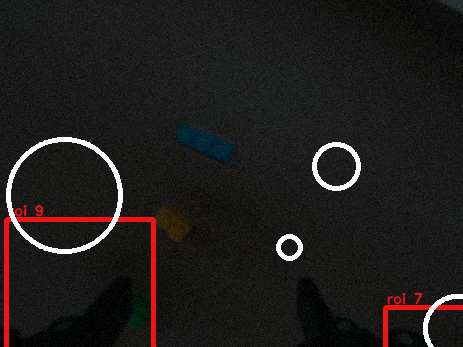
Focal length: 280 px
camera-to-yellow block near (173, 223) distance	48.2 centimetres
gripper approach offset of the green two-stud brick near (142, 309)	33.5 centimetres
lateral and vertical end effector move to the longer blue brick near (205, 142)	3.5 centimetres to the left and 9.1 centimetres up
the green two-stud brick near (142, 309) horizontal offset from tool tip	15.9 centimetres to the left
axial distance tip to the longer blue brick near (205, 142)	29.1 centimetres
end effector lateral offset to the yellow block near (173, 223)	9.3 centimetres to the left
